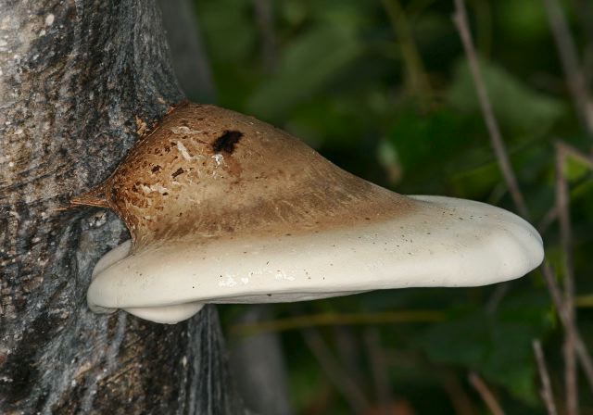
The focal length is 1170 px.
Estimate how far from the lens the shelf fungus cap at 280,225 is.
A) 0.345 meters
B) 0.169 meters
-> A) 0.345 meters
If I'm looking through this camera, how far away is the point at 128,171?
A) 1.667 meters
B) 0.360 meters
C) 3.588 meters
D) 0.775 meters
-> B) 0.360 meters
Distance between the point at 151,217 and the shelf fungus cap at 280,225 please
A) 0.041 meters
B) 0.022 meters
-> A) 0.041 meters
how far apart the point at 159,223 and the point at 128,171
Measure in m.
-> 0.020 meters
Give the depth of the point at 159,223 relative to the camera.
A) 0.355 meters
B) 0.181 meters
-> A) 0.355 meters
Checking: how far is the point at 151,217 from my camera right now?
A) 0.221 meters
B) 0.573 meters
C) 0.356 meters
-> C) 0.356 meters
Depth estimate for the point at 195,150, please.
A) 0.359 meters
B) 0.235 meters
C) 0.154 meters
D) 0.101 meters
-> A) 0.359 meters
